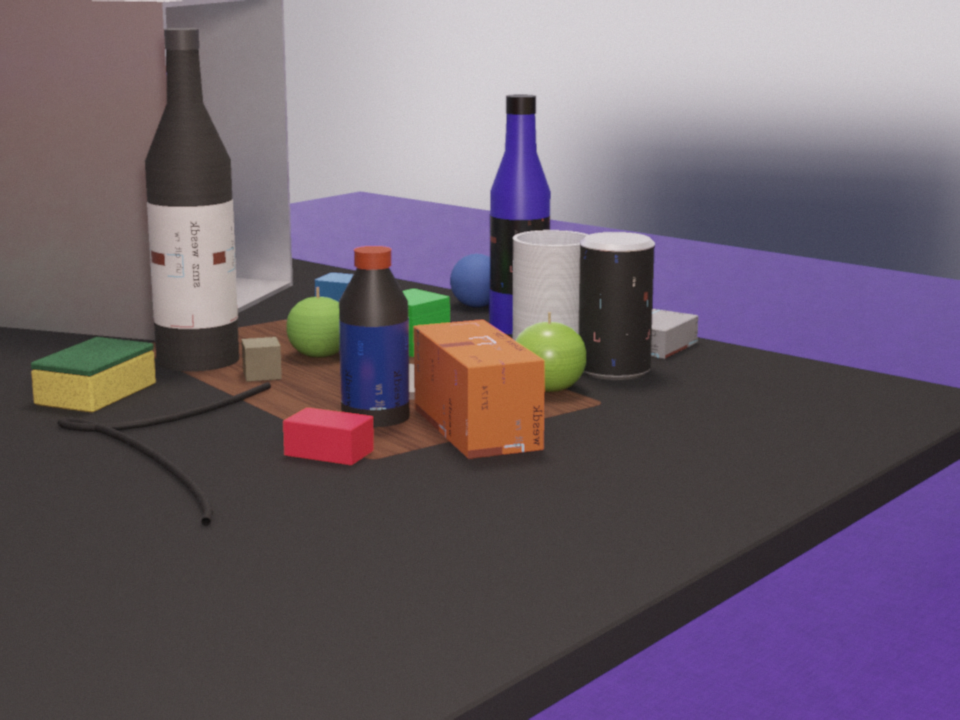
- the box at (479,388) ↔ the ball at (472,280) distance: 1.5 ft
- the bottle at (190,223) vs the box at (479,388) farther: the bottle
- the ball at (472,280) distance from lens: 5.2 ft
